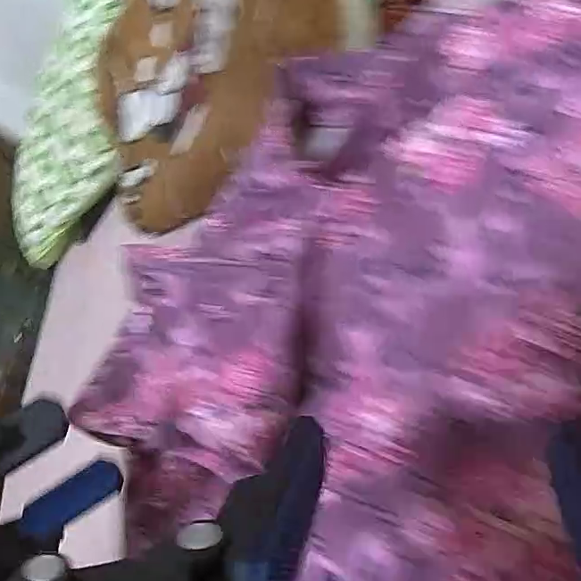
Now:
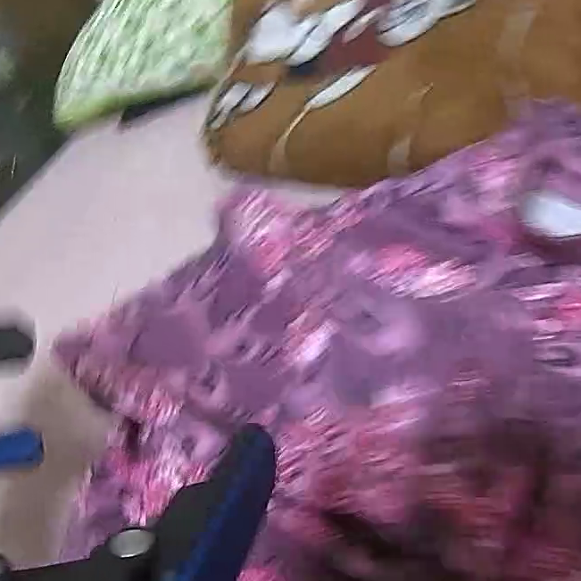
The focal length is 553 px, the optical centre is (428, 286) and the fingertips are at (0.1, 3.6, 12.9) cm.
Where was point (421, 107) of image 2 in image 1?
[248, 111]
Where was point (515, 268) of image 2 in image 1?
[313, 196]
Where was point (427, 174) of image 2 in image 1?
[250, 161]
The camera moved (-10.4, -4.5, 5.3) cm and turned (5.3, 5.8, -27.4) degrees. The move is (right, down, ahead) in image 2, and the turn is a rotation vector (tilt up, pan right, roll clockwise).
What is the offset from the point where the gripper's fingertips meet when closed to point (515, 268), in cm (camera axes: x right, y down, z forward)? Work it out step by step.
In image 1: (313, 196)
Lens distortion: small
Without the rotation = (313, 196) rotated by (-5.3, -5.8, 27.4) degrees = (301, 188)
Shift in x = 301 − 515 = -214 px
Pixels from centre = 301 − 428 = -127 px
Depth = (focal length × move right − pixels from centre × move ahead) ÷ shift = (553 × (-10.4) − (-127) × 5.3) ÷ (-214) = (-5751.2 − (-673.1)) ÷ (-214) = -5078.1 ÷ (-214) = 23.7 cm
Right of the camera = (x − centre x) × depth ÷ focal length = (515 − 428) × 23.7 ÷ 553 = 3.7 cm
Down from the camera = (y − centre y) × depth ÷ focal length = (268 − 286) × 23.7 ÷ 553 = -0.8 cm
Offset = (right, down, depth) − fingertips = (3.7, -0.8, 23.7) − (0.1, 3.6, 12.9) = (3.6, -4.4, 10.8) cm
If I closed now, would that point be between the fingertips? no
